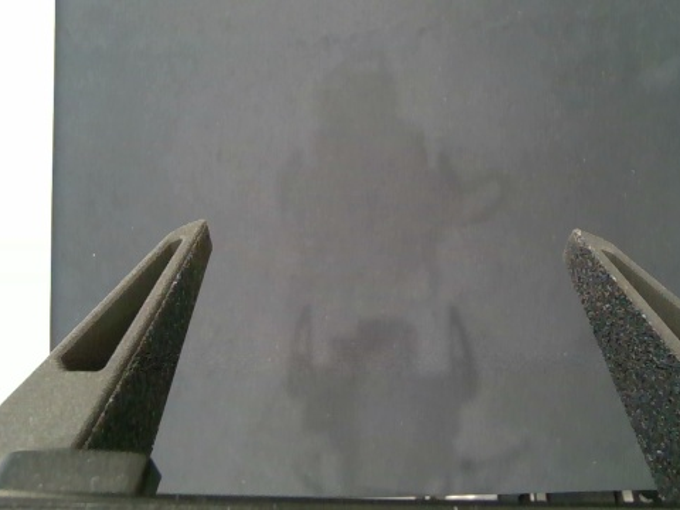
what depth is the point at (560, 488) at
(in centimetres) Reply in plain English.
In this image, the depth of the point at (560, 488) is roughly 31.0 cm.

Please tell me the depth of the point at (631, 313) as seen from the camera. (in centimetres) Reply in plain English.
The point at (631, 313) sits 9.3 cm from the camera.

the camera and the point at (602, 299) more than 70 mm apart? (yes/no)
Yes

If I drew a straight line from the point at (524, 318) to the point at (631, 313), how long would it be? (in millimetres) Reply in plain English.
The straight-line distance between the point at (524, 318) and the point at (631, 313) is 244 mm.

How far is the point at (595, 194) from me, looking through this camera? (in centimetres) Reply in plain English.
The point at (595, 194) lies at roughly 32.9 cm from the camera.

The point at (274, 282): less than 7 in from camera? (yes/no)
No

